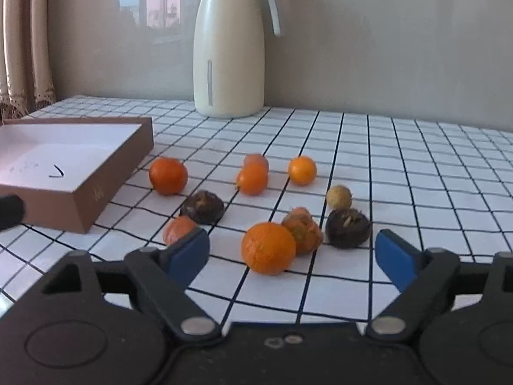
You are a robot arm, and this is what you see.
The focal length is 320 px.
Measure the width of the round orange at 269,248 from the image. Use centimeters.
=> 4.0
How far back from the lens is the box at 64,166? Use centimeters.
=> 36.8
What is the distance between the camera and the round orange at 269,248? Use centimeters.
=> 22.3
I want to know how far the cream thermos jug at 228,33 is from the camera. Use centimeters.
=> 51.4
